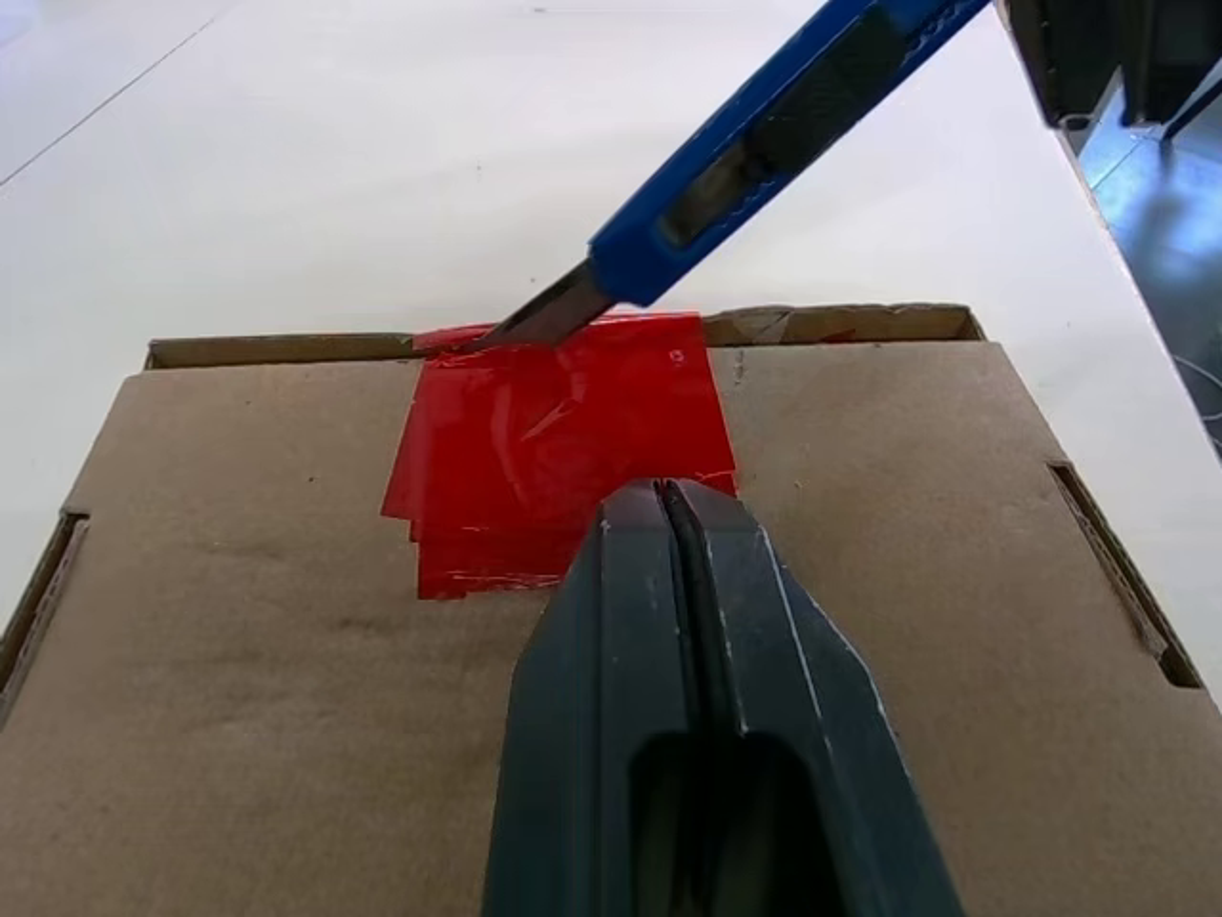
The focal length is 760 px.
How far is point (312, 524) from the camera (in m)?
0.106
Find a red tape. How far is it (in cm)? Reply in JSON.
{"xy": [558, 442], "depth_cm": 11.4}
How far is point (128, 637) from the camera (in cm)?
9.7
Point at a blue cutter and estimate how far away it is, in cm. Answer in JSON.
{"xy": [764, 144], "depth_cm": 10.1}
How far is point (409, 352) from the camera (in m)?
0.138
